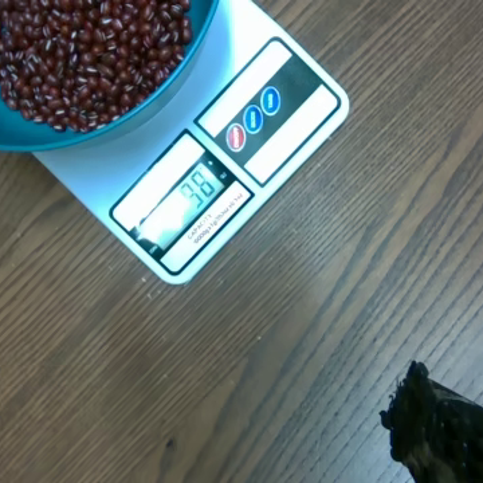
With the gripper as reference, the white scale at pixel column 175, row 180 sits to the left.
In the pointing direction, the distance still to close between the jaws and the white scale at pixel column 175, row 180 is 0.17 m.
